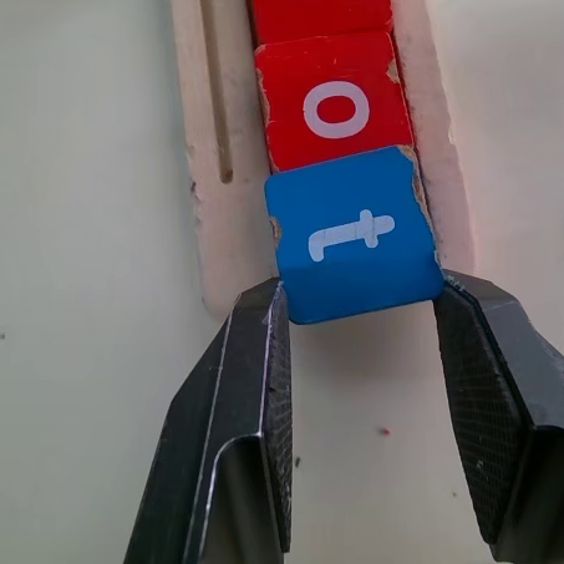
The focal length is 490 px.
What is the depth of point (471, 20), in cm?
12.1
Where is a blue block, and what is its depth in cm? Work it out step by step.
Location: (352, 233)
Edges: (276, 252), (426, 219)
Size in pixels = √((426 - 276)² + (252 - 219)²) = 154 px
Actual size ≈ 2.9 cm
Depth = focal length × actual size / size in pixels = 490 × 2.9 / 154 = 9.2 cm
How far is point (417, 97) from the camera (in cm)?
11.2
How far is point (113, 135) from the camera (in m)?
0.120
